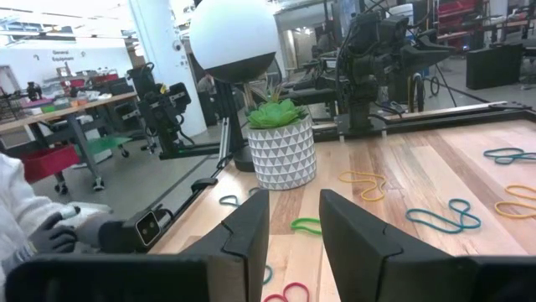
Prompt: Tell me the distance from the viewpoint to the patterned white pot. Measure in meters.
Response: About 0.506 m

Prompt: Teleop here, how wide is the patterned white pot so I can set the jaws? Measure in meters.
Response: About 0.123 m

